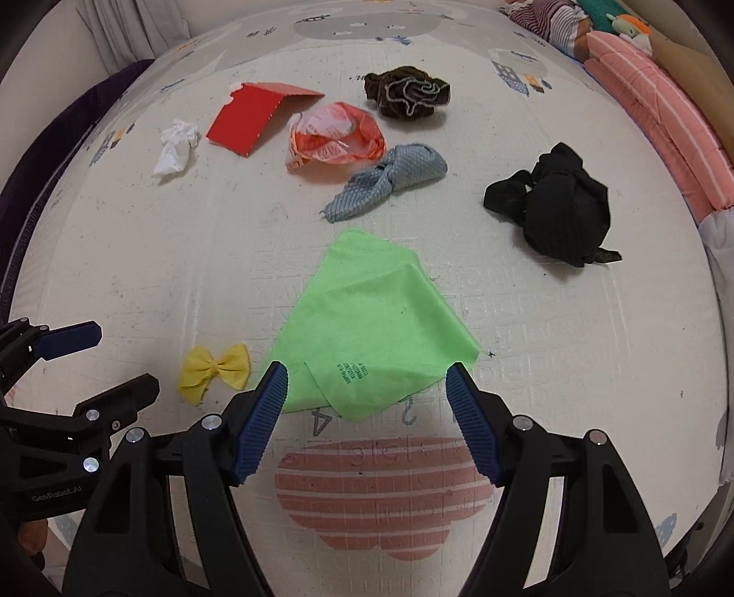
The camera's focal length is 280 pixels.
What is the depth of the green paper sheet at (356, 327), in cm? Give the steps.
Real size ≈ 12.3 cm
Edges: (324, 258), (393, 403)
Size in the image = √((393 − 324)² + (403 − 258)²) = 161 px
Depth = focal length × real size / size in the image = 280 × 12.3 / 161 = 21.4 cm
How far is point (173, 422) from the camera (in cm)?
18.2
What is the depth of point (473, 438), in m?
0.084
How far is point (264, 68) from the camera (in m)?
0.343
